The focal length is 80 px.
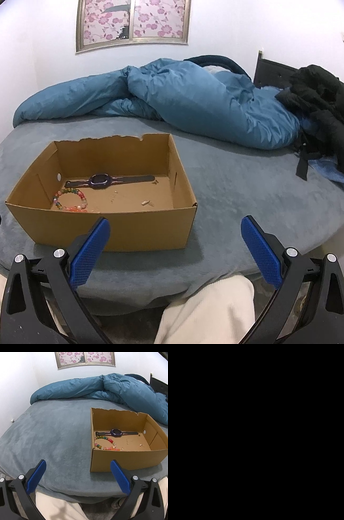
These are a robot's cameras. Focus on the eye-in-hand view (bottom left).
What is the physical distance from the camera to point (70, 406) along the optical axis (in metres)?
0.59

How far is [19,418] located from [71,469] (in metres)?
0.65

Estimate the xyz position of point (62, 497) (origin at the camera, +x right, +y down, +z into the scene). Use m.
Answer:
(-0.064, 0.195, 0.193)

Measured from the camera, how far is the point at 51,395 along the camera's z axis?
693 mm

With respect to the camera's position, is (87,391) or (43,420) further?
(87,391)

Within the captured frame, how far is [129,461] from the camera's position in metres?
0.17

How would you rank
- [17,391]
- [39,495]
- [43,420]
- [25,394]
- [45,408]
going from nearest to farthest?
[39,495] < [43,420] < [45,408] < [17,391] < [25,394]

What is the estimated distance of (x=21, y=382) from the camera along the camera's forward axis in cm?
96.5

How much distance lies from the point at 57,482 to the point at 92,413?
0.28 meters

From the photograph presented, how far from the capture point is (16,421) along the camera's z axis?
0.49 m

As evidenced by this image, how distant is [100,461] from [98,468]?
3.6cm

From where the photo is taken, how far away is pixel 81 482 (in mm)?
201

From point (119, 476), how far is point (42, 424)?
1.496 ft

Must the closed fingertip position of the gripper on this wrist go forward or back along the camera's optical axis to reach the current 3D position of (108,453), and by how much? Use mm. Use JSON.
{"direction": "forward", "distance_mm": 26}

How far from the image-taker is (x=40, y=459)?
0.25m

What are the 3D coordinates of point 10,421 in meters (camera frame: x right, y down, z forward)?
(-1.241, -0.270, 0.919)

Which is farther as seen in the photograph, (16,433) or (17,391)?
(17,391)

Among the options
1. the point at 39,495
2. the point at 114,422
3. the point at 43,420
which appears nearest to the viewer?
the point at 39,495

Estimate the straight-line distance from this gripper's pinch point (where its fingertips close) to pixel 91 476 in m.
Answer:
0.12

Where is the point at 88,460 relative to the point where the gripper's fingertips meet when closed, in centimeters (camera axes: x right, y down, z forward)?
(2.5, 4.1, 12.7)

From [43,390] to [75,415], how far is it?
596 millimetres

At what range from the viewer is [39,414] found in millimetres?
517

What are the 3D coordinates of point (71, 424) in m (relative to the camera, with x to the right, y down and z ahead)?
(-0.065, -0.061, 0.413)

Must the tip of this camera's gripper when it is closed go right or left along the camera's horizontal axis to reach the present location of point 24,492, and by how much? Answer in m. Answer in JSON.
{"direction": "left", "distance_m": 0.036}

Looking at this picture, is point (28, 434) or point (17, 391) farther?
point (17, 391)

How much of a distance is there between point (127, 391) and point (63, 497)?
27.16 inches

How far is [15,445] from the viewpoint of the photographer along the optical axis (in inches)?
11.43
